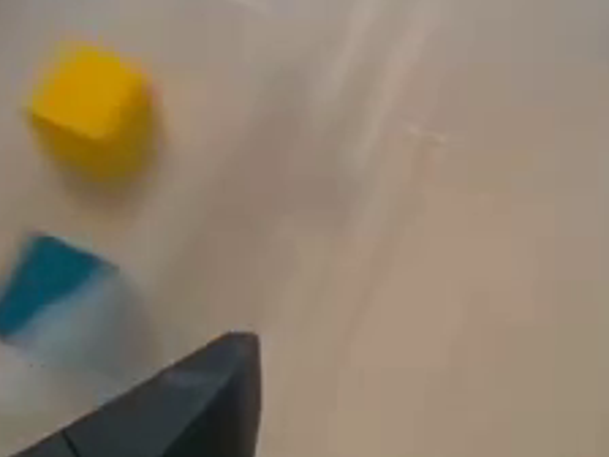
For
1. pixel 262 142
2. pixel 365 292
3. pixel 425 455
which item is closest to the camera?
pixel 425 455

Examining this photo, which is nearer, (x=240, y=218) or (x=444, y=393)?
(x=444, y=393)

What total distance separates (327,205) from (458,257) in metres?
0.047

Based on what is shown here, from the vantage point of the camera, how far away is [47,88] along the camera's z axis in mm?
279

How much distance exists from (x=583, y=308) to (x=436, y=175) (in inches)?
2.60

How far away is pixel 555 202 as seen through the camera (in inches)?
11.63

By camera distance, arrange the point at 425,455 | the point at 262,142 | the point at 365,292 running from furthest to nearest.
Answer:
the point at 262,142
the point at 365,292
the point at 425,455

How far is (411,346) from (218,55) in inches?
5.10

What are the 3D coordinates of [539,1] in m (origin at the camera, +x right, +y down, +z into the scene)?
(0.091, -0.088, 0.334)

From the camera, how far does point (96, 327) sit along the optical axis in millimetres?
278

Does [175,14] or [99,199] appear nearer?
[99,199]

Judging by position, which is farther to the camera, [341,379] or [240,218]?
[240,218]

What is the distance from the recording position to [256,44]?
327 mm

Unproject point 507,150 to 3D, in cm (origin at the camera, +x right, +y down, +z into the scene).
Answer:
(7.1, -2.7, 30.5)

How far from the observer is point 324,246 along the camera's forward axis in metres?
0.290

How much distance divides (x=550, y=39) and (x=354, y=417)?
0.161m

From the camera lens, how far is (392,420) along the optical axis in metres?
0.264

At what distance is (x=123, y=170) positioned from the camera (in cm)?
29.6

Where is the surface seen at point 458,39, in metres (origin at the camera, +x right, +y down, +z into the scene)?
(0.058, -0.071, 0.327)

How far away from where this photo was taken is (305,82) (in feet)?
1.047

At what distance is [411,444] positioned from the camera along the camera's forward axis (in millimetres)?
261

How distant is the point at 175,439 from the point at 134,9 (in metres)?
0.284

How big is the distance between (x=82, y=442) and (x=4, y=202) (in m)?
0.242
